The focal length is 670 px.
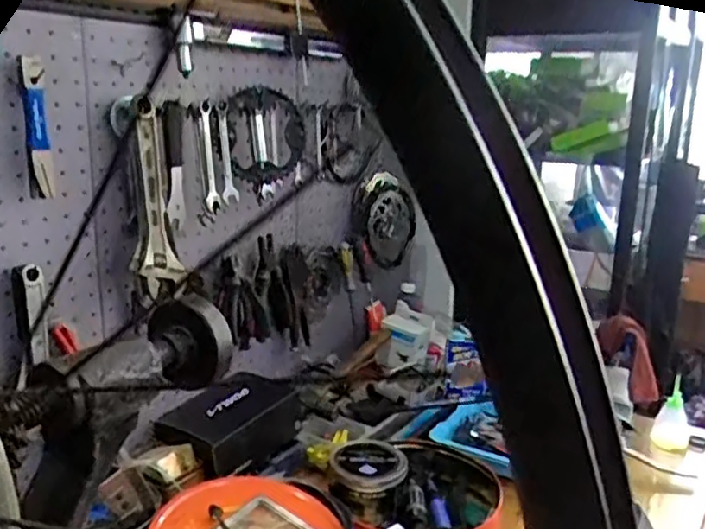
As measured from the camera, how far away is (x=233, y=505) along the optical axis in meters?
0.949

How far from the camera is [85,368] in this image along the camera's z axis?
340 mm

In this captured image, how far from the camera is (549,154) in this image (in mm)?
1411

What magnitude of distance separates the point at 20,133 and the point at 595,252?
117.9cm

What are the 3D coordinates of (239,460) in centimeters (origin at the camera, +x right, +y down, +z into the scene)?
(-18.8, 32.6, 111.5)

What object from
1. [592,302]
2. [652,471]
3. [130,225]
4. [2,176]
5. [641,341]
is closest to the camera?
[2,176]

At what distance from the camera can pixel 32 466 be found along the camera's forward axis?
35.7 cm

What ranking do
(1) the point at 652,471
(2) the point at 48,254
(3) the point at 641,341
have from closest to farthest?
(2) the point at 48,254, (1) the point at 652,471, (3) the point at 641,341

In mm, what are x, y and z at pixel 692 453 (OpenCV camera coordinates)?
(680, 378, 1339)

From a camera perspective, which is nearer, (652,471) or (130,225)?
(130,225)

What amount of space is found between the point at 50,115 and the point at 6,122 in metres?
0.061

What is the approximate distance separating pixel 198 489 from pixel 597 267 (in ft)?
3.431

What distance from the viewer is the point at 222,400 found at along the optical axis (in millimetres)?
1151

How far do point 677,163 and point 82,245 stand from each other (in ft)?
6.491

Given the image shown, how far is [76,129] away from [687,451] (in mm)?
1261

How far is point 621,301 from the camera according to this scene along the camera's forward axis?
68.71 inches

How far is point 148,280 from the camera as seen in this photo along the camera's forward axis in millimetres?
960

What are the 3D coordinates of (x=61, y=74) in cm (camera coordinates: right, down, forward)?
(-37.8, -24.6, 87.0)

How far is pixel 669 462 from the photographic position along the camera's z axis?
1347mm

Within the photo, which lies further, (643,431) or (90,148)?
(643,431)

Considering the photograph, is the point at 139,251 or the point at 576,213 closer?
the point at 139,251

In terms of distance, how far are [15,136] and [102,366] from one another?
607 mm

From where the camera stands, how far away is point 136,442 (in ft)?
3.484
